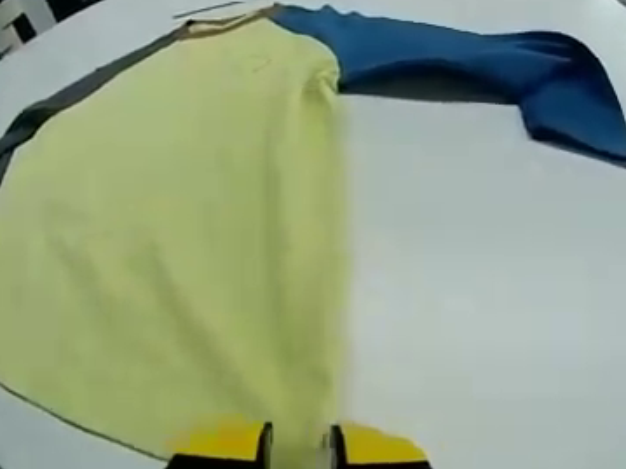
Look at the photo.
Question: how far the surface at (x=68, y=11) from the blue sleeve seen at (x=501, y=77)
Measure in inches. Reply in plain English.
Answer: Straight-line distance, the surface at (x=68, y=11) to the blue sleeve seen at (x=501, y=77): 116.3 in.

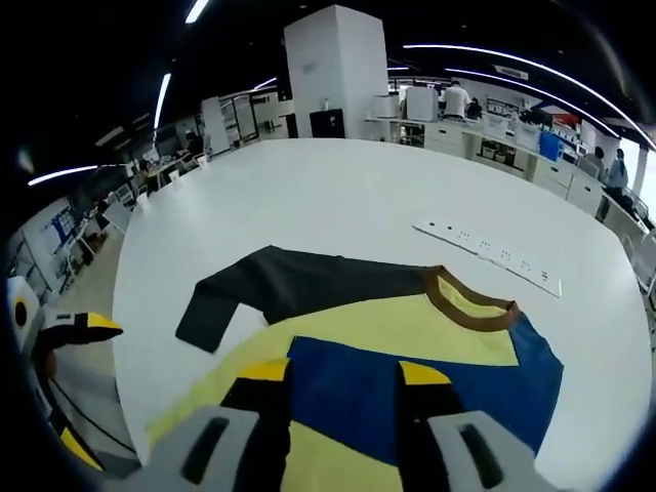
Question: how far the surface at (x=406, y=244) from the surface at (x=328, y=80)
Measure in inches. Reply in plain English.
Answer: Straight-line distance, the surface at (x=406, y=244) to the surface at (x=328, y=80): 108.3 in.

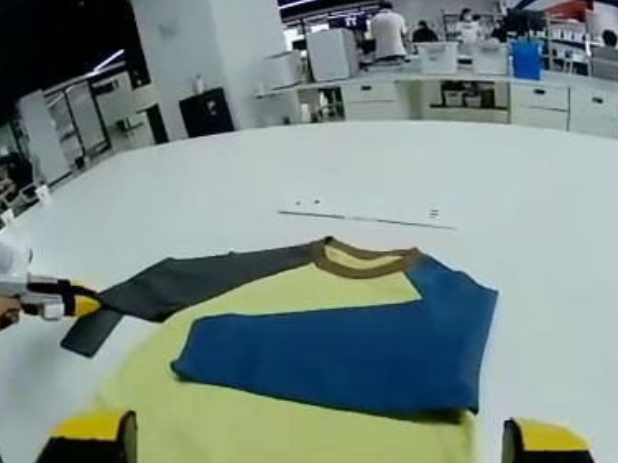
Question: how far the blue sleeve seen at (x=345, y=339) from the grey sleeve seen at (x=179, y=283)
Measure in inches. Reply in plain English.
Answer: Straight-line distance, the blue sleeve seen at (x=345, y=339) to the grey sleeve seen at (x=179, y=283): 10.2 in.

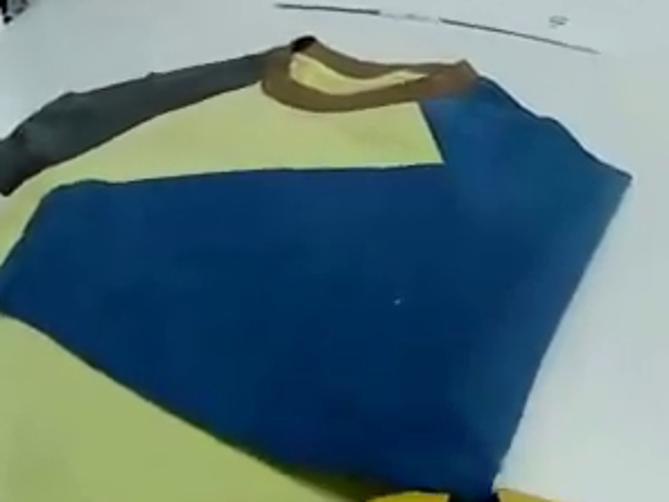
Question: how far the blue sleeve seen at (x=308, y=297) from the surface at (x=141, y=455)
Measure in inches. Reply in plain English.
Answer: Straight-line distance, the blue sleeve seen at (x=308, y=297) to the surface at (x=141, y=455): 3.2 in.

